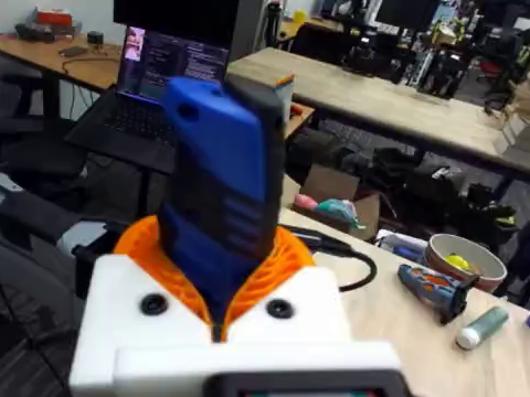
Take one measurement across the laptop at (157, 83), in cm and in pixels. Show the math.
Actual size ≈ 37.2 cm
Opposite edges: (117, 158), (183, 38)
Size in pixels = sqrt((183 - 117)^2 + (158 - 38)^2) = 137 px
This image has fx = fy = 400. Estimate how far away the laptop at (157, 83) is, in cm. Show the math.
Depth = focal length * actual size / size in pixels = 400 * 37.2 / 137 = 108.6 cm
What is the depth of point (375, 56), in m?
2.60
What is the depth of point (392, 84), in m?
2.66
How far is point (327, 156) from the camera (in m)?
2.63
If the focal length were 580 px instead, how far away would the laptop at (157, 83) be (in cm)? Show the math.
Depth = focal length * actual size / size in pixels = 580 * 37.2 / 137 = 157.5 cm
